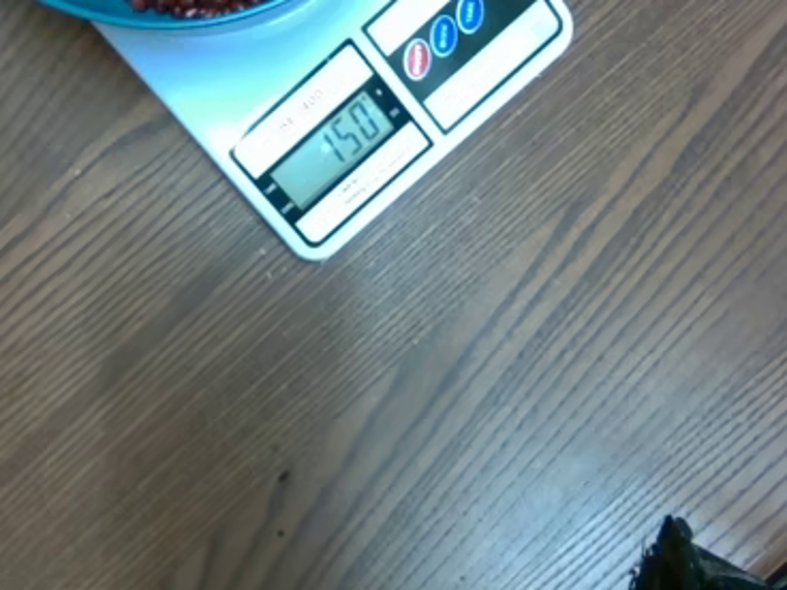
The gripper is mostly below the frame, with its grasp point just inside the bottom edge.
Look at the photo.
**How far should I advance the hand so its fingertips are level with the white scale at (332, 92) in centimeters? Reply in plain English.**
22.7 cm ahead.

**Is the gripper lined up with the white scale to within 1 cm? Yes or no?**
No.

